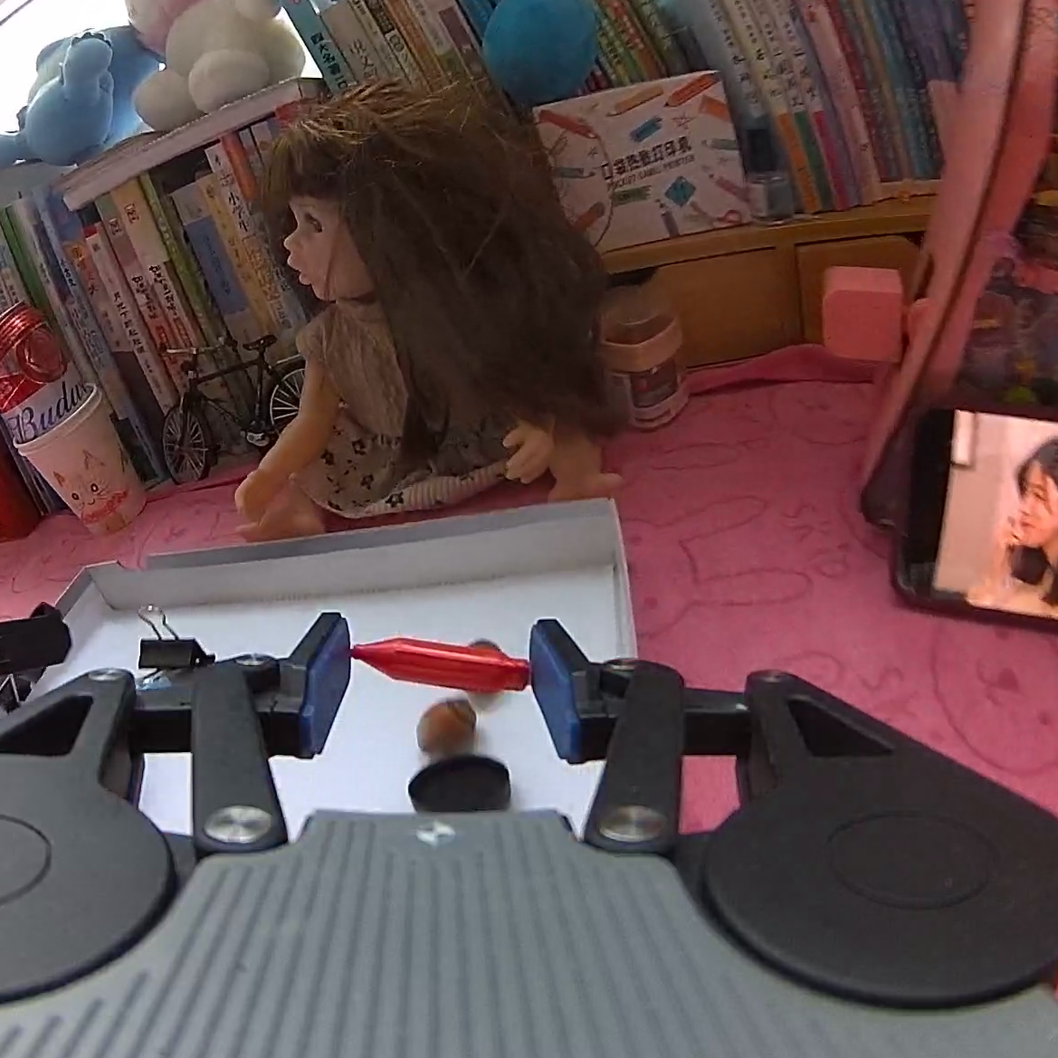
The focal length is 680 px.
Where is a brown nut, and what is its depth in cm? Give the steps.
Location: (448, 728)
Edges: (416, 733), (475, 722)
Apparent size = sqrt((475 - 416)^2 + (733 - 722)^2) = 60 px
True size ≈ 2.1 cm
Distance = focal length * true size / apparent size = 680 * 2.1 / 60 = 23.8 cm
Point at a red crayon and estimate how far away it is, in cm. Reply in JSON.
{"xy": [424, 662], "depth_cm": 14.3}
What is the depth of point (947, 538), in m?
0.198
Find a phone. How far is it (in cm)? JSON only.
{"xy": [991, 482], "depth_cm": 18.4}
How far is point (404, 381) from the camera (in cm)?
36.5
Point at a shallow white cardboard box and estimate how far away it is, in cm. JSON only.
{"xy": [458, 580], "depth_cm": 30.8}
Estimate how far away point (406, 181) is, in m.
0.274
